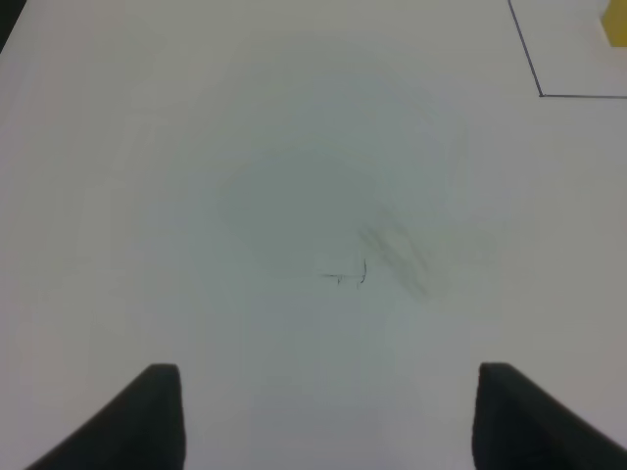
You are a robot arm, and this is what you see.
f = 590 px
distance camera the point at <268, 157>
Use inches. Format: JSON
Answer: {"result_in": 18.5}
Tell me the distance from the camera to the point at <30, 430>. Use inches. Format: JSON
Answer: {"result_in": 13.7}
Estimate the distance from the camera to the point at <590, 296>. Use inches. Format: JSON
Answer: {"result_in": 15.7}
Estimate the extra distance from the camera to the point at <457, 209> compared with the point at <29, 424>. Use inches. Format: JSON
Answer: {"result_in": 3.5}
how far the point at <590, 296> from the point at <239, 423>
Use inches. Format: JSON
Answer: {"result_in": 9.5}
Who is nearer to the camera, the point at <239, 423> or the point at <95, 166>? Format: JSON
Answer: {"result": "point at <239, 423>"}
